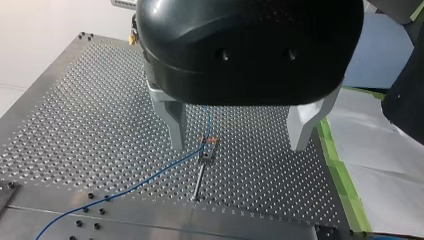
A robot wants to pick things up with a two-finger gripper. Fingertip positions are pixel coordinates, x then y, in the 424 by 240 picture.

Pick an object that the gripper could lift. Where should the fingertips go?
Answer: [[194, 155], [220, 148]]

